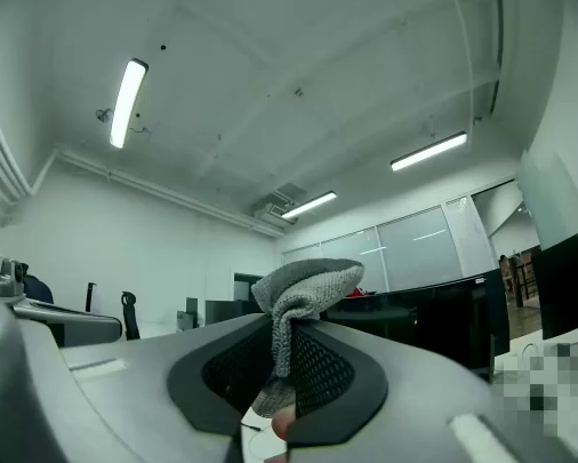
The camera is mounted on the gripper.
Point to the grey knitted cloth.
(302, 285)

